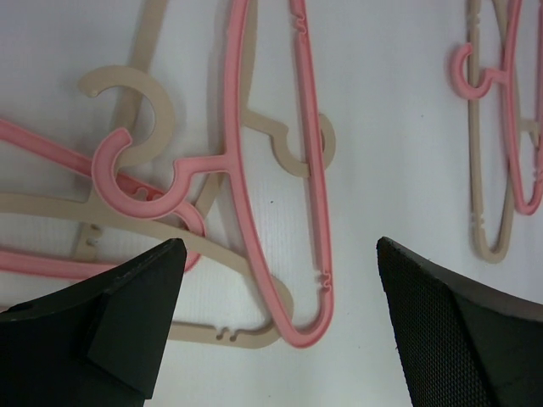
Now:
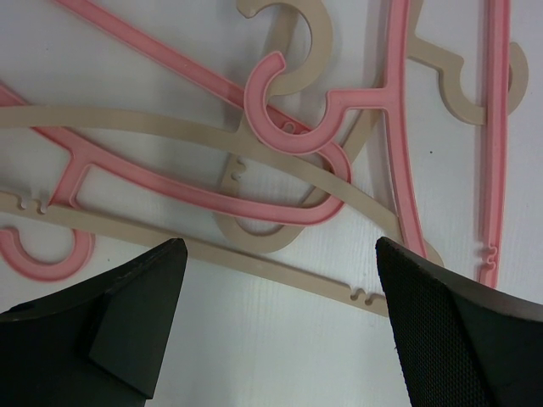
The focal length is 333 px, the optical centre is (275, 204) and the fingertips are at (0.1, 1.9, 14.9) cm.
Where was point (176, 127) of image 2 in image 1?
[18, 203]
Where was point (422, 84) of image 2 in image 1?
[257, 147]
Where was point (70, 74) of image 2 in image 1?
out of view
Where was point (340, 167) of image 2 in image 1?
[194, 223]
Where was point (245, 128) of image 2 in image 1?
[96, 198]
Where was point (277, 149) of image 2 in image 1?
[129, 216]
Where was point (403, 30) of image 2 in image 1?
[236, 106]
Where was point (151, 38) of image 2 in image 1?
out of view
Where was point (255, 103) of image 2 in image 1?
[104, 176]
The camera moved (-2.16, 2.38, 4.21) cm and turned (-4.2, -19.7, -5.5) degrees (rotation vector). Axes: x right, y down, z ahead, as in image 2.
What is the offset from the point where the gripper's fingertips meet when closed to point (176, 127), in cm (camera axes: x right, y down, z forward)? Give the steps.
Same point in image 1: (18, 203)
Lens distortion: small
Without the rotation = (18, 203) rotated by (4.2, 19.7, 5.5) degrees = (168, 165)
Parallax in y = 165 - 127 = 38 px
Pixels from centre = 165 - 204 = -39 px
Depth = (focal length × move down - pixels from centre × move ahead) / parallax = (333 × 2.38 - (-39) × 4.21) / 38 = (792.54 - (-164.19)) / 38 = 956.73 / 38 = 25.2 cm
Right of the camera = (x - centre x) × depth / focal length = (176 - 275) × 25.2 / 333 = -7.5 cm
Down from the camera = (y - centre y) × depth / focal length = (127 - 204) × 25.2 / 333 = -5.8 cm
Offset = (right, down, depth) - fingertips = (-7.5, -5.8, 25.2) - (0.1, 1.9, 14.9) = (-7.6, -7.7, 10.3) cm
Would closing now pinch that exact spot? no
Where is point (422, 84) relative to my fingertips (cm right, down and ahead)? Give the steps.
Same point in image 1: (257, 147)
Lens distortion: small
Without the rotation = (257, 147) rotated by (4.2, 19.7, 5.5) degrees = (382, 122)
Parallax in x = 382 - 422 = -40 px
Pixels from centre = 382 - 275 = 107 px
Depth = (focal length × move right - pixels from centre × move ahead) / parallax = (333 × (-2.16) - 107 × 4.21) / (-40) = (-719.28 - 450.47) / (-40) = -1169.75 / (-40) = 29.2 cm
Right of the camera = (x - centre x) × depth / focal length = (422 - 275) × 29.2 / 333 = 12.9 cm
Down from the camera = (y - centre y) × depth / focal length = (84 - 204) × 29.2 / 333 = -10.5 cm
Offset = (right, down, depth) - fingertips = (12.9, -10.5, 29.2) - (0.1, 1.9, 14.9) = (12.8, -12.4, 14.3) cm
Would closing now pinch that exact spot? no
